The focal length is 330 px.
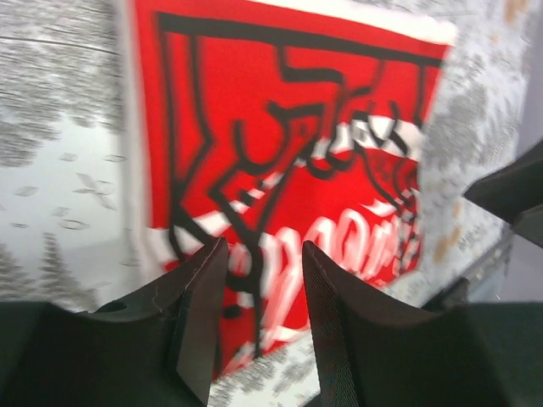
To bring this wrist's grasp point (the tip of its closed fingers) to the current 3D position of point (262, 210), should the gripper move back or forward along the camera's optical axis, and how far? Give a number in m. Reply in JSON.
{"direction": "forward", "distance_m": 0.038}

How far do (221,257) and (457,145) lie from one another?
0.362 metres

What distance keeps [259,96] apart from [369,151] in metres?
0.105

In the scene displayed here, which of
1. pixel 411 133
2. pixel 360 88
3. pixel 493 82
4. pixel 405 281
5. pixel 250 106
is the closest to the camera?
pixel 250 106

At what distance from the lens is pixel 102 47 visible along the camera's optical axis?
0.141m

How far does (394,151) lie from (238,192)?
0.145 meters

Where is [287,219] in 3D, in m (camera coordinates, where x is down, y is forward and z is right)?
(0.007, 0.196, 0.013)

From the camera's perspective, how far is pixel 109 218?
159 mm

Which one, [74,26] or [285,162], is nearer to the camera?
[74,26]

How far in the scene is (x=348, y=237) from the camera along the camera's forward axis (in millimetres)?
224

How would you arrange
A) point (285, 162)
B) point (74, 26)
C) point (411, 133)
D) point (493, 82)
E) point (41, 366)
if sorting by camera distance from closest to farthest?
point (41, 366) < point (74, 26) < point (285, 162) < point (411, 133) < point (493, 82)

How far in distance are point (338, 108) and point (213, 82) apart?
90 mm

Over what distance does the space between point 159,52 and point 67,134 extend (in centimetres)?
5.2

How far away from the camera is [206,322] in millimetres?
101

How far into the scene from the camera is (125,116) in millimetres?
153

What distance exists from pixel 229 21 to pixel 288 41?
1.43 inches

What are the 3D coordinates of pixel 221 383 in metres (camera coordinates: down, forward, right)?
(0.123, 0.230, -0.031)

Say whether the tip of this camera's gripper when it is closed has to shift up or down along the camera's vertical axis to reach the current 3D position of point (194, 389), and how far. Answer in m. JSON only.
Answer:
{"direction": "down", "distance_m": 0.030}

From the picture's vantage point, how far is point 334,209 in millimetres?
216

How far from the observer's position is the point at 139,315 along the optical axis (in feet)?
0.213

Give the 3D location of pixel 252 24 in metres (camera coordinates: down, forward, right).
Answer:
(-0.089, 0.162, -0.006)

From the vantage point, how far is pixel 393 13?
223mm

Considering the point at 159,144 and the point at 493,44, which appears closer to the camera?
the point at 159,144

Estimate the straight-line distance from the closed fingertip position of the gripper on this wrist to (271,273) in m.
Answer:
0.049

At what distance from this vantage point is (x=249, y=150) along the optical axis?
0.175m

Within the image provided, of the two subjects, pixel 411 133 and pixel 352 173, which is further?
pixel 411 133

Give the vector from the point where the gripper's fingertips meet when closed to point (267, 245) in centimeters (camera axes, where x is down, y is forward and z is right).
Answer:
(0.4, 4.0, 0.3)
